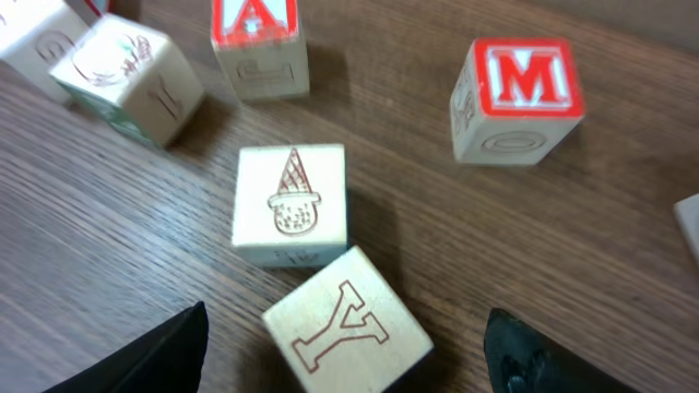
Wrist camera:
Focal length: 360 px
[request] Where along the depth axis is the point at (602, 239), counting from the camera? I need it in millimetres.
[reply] 126 millimetres
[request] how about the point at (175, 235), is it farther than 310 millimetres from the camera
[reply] no
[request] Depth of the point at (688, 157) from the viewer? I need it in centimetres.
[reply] 13.8 centimetres
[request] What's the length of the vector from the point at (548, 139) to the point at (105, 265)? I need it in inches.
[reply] 6.4 inches
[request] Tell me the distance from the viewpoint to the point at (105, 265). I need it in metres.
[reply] 0.127 metres
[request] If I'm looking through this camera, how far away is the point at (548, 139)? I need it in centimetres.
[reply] 11.9 centimetres
